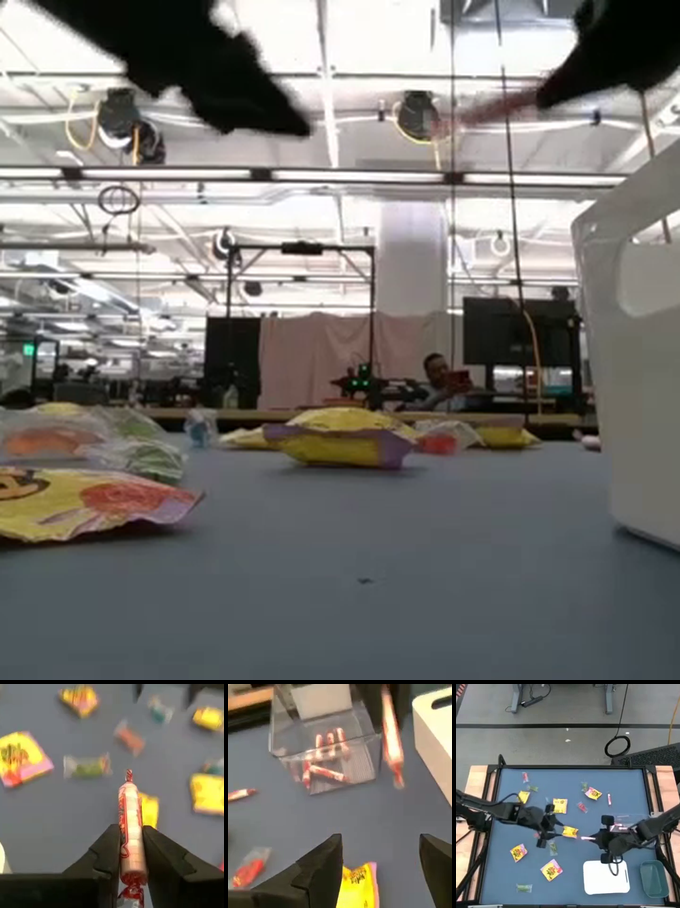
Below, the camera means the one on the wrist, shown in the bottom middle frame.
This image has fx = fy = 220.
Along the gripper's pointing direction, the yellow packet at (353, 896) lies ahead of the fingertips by 4 in.
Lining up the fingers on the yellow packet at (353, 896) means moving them 1 in to the left and 5 in down.
